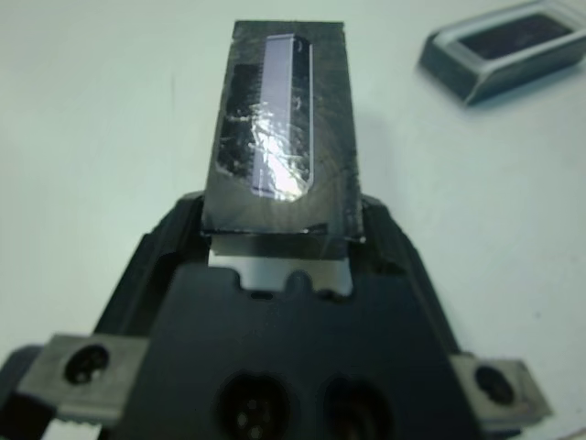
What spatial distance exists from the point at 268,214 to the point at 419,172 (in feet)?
0.376

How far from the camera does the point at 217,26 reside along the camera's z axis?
225mm

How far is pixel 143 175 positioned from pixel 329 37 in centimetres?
12.8

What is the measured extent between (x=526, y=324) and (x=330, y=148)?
0.124 m

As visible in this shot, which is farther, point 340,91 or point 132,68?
point 132,68

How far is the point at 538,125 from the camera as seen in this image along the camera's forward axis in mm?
163

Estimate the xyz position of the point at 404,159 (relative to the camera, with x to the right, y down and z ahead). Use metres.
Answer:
(0.075, -0.038, 0.161)

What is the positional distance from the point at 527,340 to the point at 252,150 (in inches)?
5.78

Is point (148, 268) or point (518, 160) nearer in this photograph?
point (148, 268)

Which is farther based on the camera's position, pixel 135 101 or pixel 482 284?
pixel 135 101

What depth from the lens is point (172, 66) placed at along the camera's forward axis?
20.6cm

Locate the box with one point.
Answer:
[508,47]

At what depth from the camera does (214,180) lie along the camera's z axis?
0.296ft

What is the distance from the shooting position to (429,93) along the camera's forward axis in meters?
0.181

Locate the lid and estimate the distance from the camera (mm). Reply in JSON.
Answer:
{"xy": [279, 128], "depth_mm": 97}

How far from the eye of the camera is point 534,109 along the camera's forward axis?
168 mm

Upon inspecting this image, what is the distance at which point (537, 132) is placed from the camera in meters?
0.161

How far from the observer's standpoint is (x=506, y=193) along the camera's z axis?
0.481ft

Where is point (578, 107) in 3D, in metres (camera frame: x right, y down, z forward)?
(0.194, -0.074, 0.166)
